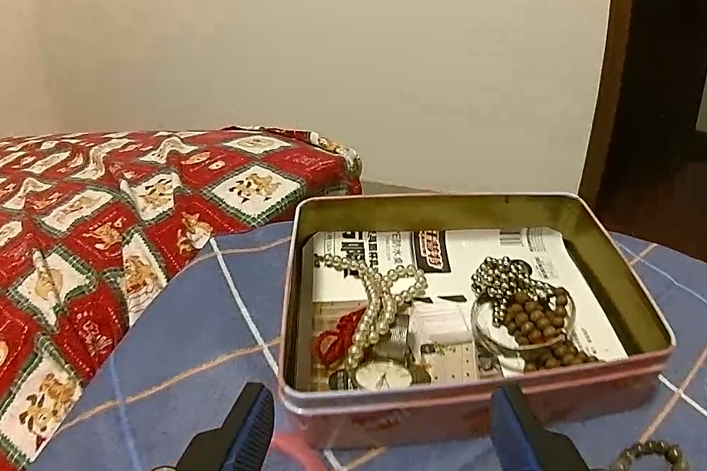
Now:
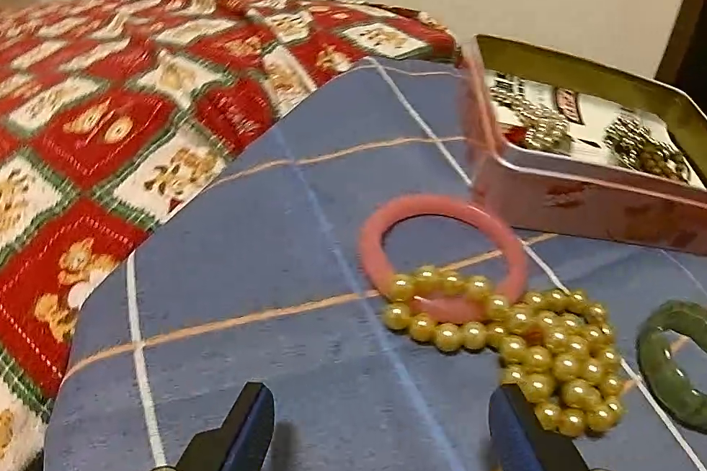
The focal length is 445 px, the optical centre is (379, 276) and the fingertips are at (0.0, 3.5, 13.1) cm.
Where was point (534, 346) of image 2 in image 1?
out of view
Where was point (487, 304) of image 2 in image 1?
out of view
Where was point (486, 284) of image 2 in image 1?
out of view
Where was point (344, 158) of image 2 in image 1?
[166, 391]
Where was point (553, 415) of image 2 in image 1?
out of view
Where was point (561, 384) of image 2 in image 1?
out of view
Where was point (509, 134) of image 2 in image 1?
[337, 332]
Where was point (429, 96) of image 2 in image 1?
[271, 279]
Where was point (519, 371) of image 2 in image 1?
out of view
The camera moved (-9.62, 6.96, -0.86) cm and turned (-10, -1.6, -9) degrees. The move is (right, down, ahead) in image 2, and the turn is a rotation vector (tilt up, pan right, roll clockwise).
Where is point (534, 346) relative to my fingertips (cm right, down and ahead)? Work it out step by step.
Same point in image 1: out of view, so can't triangulate
Depth by eye ≈ 15.8 cm
Right of the camera ≈ 5.8 cm
Down from the camera ≈ 2.6 cm
From the fingertips = (right, down, depth) − fingertips = (5.8, 2.6, 15.8) − (0.0, 3.5, 13.1) = (5.8, -0.9, 2.7) cm
Is that point where the fingertips would close? no
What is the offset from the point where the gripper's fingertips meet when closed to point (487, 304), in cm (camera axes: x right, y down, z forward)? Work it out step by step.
Same point in image 1: out of view, so can't triangulate
Depth by eye ≈ 16.8 cm
Right of the camera = (x − centre x) × depth / focal length = (487 − 379) × 16.8 / 445 = 4.1 cm
Down from the camera = (y − centre y) × depth / focal length = (304 − 276) × 16.8 / 445 = 1.1 cm
From the fingertips = (right, down, depth) − fingertips = (4.1, 1.1, 16.8) − (0.0, 3.5, 13.1) = (4.1, -2.4, 3.7) cm
Is that point where the fingertips would close? no
